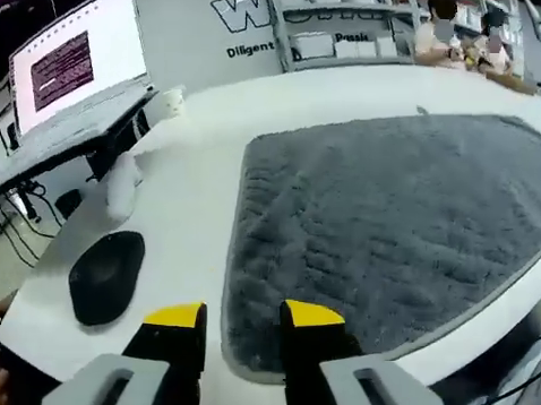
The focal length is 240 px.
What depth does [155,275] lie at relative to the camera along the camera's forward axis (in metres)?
0.180

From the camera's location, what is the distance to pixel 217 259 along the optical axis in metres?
0.188

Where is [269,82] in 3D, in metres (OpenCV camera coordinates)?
(0.008, -0.485, 0.884)

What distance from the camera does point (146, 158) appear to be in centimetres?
40.9

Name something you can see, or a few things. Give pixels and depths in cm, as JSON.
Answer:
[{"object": "grey towel", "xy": [406, 232], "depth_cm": 17.2}, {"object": "white table", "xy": [180, 198], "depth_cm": 27.2}]

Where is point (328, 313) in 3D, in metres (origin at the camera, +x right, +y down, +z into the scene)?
(0.026, 0.047, 0.093)

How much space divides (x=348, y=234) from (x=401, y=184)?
0.094m

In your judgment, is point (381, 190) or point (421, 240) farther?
point (381, 190)

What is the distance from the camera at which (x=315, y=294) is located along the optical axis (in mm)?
144

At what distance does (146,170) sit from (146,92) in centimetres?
13.3

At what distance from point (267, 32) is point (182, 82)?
1142mm

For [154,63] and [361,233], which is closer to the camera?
[361,233]

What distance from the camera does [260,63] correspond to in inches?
95.63

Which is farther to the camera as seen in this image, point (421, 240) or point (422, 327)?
point (421, 240)

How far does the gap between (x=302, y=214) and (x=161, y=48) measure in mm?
2826

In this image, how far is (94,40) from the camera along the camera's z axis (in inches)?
10.86

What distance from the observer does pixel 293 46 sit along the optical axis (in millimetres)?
2121

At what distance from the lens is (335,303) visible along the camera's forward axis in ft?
0.448
